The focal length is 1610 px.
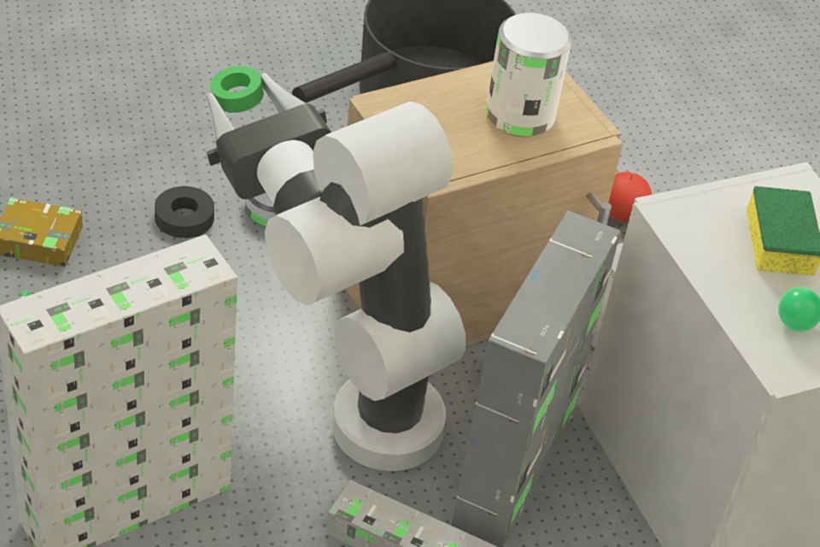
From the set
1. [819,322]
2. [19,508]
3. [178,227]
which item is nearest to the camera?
[819,322]

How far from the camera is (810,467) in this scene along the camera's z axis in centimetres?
150.3

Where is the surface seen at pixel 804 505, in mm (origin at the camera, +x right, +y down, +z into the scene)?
(379, 223, 1552)

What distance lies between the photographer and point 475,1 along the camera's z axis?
213.4 cm

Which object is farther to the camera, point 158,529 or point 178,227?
point 178,227

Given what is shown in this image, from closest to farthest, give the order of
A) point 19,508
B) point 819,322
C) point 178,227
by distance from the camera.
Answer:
point 819,322, point 19,508, point 178,227

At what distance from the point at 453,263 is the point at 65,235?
0.460 m

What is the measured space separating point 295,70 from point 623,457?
0.745 metres

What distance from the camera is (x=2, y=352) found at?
1.405 meters

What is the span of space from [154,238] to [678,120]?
2.369ft

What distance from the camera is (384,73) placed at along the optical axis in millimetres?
2026

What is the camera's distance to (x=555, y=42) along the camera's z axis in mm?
1624

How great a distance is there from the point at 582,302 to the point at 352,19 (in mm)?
859

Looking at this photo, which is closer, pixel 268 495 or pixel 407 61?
pixel 268 495

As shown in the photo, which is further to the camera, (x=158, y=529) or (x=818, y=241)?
(x=158, y=529)

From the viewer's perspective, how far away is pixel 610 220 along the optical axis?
1.991 meters

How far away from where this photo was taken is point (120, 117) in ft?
6.675

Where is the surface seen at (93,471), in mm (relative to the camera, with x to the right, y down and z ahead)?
(-293, 183, 1497)

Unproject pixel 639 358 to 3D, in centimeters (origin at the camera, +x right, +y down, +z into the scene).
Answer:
(22.9, 8.5, 160.9)

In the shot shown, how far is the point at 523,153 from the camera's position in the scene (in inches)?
65.66

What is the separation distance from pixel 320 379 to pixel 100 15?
2.307ft

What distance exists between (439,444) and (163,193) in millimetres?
476

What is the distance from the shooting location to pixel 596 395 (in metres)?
1.718
